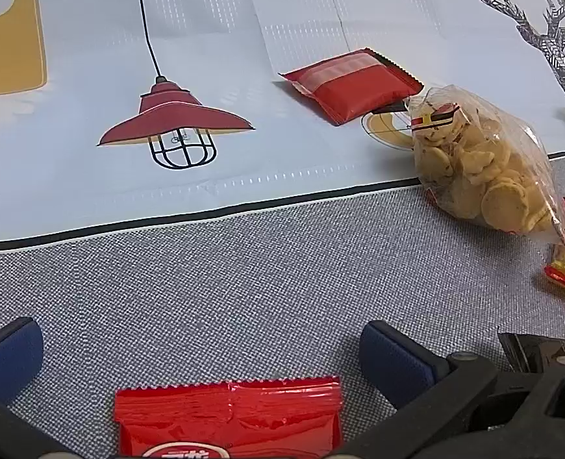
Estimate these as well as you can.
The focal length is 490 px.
more distant of the spot at pixel (304, 82) / the spot at pixel (238, 417)	The spot at pixel (304, 82)
viewer distance to the spot at pixel (272, 325)	6.1 inches
the spot at pixel (455, 74)–the spot at pixel (304, 82) distance	4.7 inches
the spot at pixel (165, 354) depth from viewpoint	5.5 inches
estimated 3D distance, the spot at pixel (238, 417) to the spot at pixel (253, 36)	9.8 inches
the spot at pixel (253, 36) or the spot at pixel (95, 426) nearer camera	The spot at pixel (95, 426)
measured depth of the spot at pixel (455, 74)	12.5 inches
Euclidean distance the spot at pixel (272, 325) to the spot at pixel (95, 426)	2.5 inches
